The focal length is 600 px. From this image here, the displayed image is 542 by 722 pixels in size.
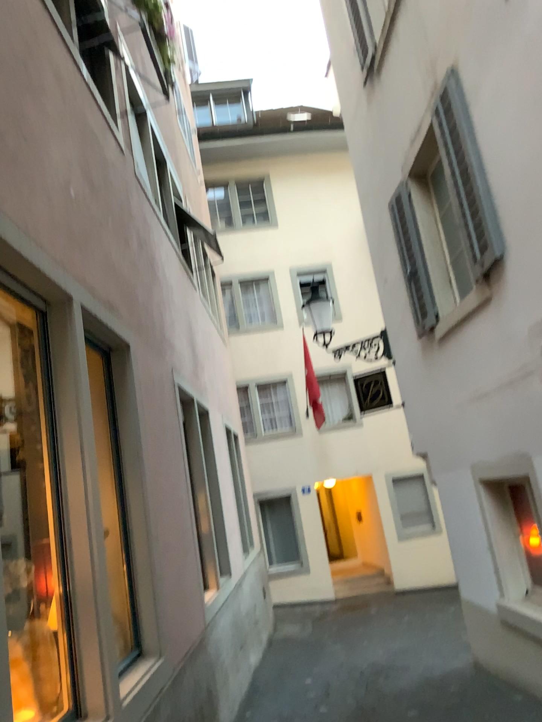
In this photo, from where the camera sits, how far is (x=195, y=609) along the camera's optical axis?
4.62m

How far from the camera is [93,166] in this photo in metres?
4.03

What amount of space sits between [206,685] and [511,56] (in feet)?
15.7

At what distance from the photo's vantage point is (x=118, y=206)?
4629mm

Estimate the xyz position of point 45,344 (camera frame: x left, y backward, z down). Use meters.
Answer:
(1.15, -3.07, -0.05)

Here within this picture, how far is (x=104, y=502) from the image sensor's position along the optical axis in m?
3.88

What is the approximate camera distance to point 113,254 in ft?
13.7

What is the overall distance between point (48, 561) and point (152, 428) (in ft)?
4.90

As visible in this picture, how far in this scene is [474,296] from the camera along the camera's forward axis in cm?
468

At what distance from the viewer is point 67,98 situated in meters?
3.72

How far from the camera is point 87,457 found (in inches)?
118

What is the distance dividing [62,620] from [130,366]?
178 cm

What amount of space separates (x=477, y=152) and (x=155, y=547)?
349cm

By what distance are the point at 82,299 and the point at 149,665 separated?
205 centimetres

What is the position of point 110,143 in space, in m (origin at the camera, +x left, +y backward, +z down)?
(1.27, -4.78, -1.67)

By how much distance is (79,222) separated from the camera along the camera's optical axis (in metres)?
3.50

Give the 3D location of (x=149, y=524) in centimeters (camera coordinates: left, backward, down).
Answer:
(78, -390, 111)
